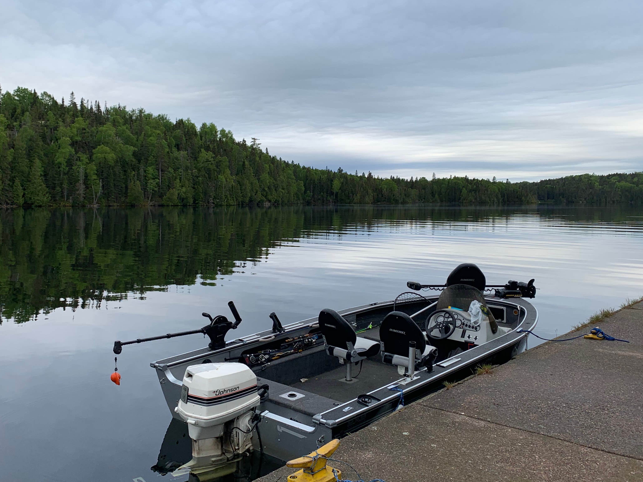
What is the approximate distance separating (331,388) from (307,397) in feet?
6.96

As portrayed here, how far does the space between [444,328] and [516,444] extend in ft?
12.4

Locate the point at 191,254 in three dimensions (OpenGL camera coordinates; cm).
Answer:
(-666, -70, -2684)

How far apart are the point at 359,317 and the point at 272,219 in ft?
185

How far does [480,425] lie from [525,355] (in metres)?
3.42

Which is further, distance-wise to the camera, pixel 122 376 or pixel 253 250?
pixel 253 250

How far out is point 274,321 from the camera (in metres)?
8.20

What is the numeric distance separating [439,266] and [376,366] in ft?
53.7

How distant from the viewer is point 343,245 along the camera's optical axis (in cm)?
3336

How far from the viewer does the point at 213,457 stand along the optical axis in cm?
548

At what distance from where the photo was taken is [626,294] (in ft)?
61.6

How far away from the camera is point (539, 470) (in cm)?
459

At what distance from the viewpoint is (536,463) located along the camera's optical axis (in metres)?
4.72

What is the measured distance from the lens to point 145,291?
16576 millimetres

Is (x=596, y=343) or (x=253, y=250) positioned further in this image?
(x=253, y=250)

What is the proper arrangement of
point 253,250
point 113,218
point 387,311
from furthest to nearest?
point 113,218, point 253,250, point 387,311

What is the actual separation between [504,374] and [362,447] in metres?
3.22

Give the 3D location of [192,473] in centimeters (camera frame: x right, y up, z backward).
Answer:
(-141, -254, -580)

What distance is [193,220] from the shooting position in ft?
202

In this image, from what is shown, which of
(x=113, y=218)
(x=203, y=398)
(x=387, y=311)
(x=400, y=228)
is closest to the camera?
(x=203, y=398)

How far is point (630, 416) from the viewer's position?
585 cm

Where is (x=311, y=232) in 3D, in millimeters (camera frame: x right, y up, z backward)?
(-849, 692, -43661)

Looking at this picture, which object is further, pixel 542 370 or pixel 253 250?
pixel 253 250
